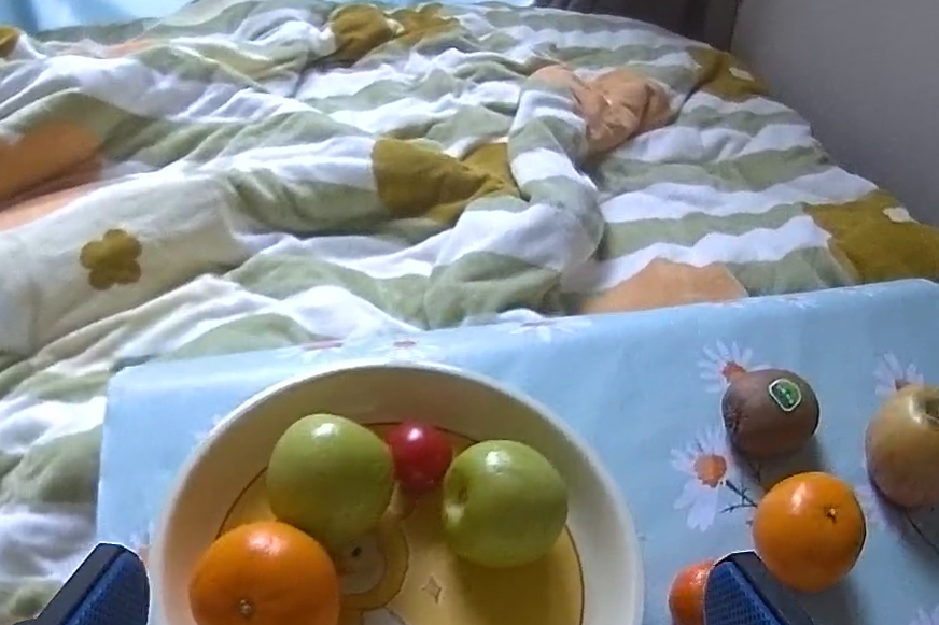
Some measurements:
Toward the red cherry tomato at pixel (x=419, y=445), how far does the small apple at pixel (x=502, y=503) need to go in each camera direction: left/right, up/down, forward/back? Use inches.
Left 1.3in; up 0.7in; forward 1.5in.
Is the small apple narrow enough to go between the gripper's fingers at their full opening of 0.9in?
No.
